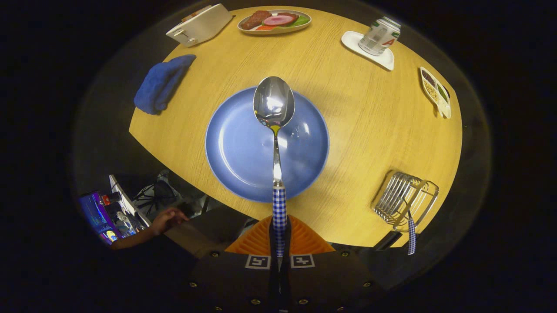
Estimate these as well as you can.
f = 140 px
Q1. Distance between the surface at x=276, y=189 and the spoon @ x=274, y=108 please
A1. The Euclidean distance from the surface at x=276, y=189 to the spoon @ x=274, y=108 measures 89 mm.

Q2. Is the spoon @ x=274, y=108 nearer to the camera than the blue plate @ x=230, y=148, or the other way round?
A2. Between the blue plate @ x=230, y=148 and the spoon @ x=274, y=108, the one more in the foreground is the spoon.

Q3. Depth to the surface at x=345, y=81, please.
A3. From the viewpoint of this photo, the surface at x=345, y=81 is 193 mm away.

